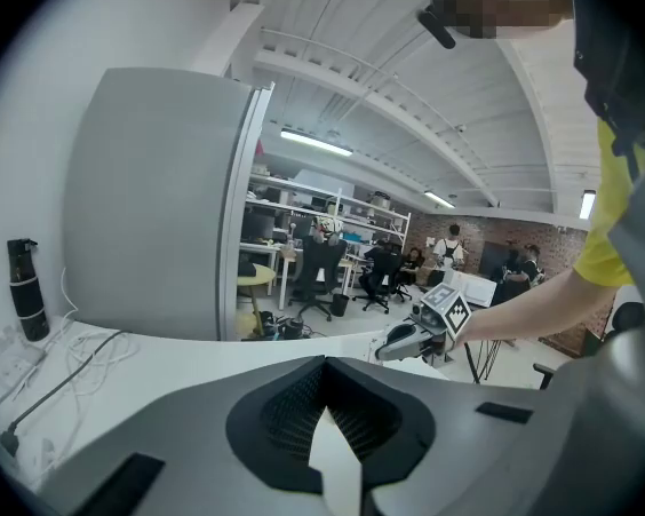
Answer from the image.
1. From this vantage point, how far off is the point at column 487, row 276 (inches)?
About 107.9 in.
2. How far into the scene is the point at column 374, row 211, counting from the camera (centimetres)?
That's 371.6 cm.
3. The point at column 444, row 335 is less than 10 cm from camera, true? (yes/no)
no
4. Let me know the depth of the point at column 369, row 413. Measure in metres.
0.057 m.
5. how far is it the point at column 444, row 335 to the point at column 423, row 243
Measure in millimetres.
5242 mm
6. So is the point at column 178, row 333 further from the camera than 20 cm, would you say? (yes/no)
yes
